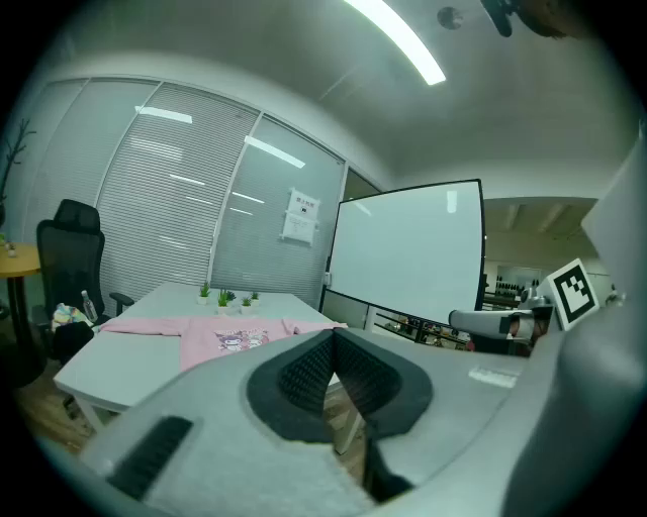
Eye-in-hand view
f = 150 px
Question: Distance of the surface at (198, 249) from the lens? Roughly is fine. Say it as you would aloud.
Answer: Ninety-four centimetres.

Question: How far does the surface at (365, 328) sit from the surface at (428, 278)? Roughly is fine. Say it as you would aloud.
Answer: One hundred sixty-seven centimetres.

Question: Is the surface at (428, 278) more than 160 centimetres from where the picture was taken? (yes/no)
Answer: No.

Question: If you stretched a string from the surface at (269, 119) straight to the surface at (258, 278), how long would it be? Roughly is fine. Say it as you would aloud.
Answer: One hundred fifty-two centimetres.

